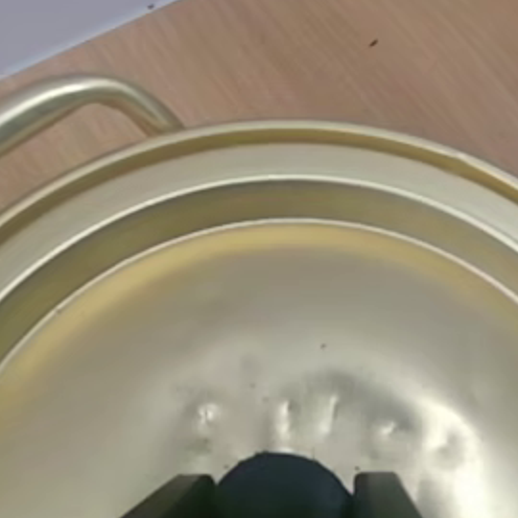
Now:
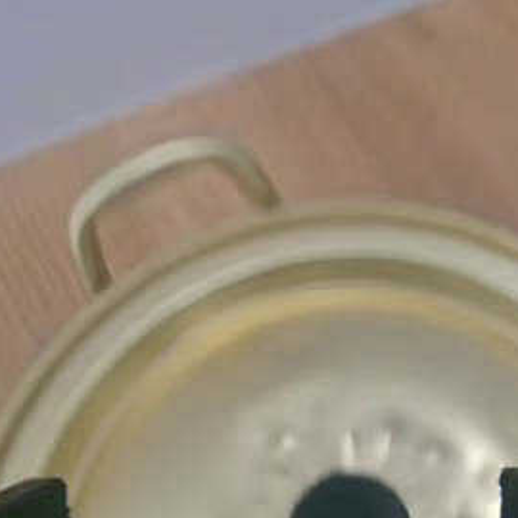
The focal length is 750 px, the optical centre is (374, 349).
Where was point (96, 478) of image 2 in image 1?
out of view
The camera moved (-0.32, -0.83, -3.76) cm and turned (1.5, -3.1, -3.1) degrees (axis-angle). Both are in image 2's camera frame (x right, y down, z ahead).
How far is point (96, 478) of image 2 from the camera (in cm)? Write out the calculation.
In image 1: out of view, so can't triangulate
Estimated depth ≈ 17.9 cm
